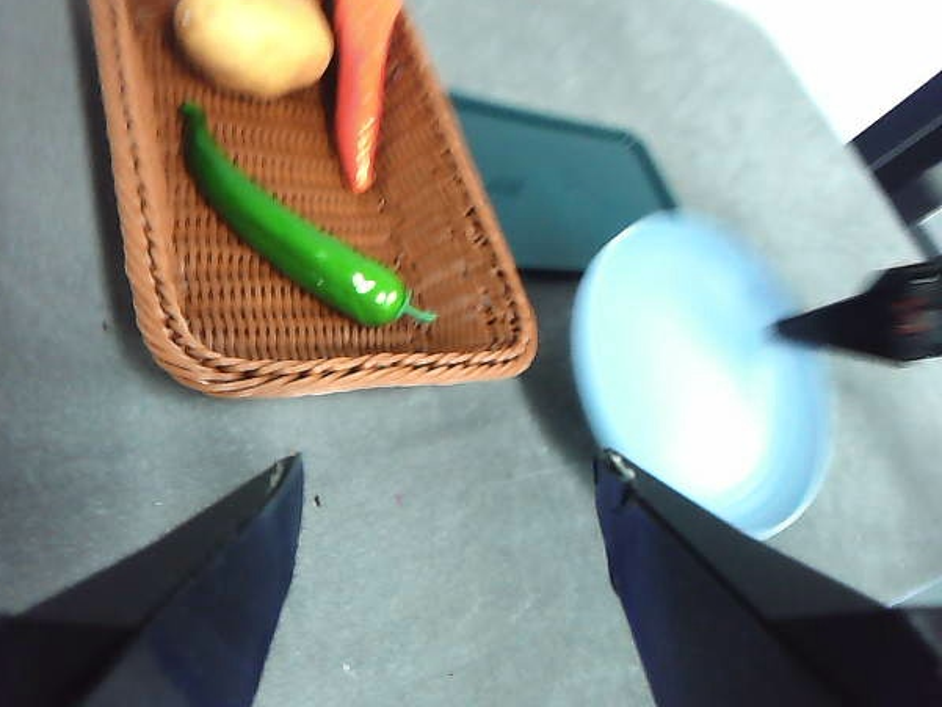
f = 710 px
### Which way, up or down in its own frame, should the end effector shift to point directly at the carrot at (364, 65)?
up

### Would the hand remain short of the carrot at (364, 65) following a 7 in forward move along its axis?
yes

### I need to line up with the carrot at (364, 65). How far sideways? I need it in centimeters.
left by 5.1 cm

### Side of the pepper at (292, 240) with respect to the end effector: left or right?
left

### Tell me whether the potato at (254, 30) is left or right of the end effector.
left

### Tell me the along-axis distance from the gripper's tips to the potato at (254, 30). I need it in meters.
~0.280 m

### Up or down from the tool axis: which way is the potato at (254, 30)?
up

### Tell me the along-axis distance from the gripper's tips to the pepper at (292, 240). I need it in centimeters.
~22.3 cm

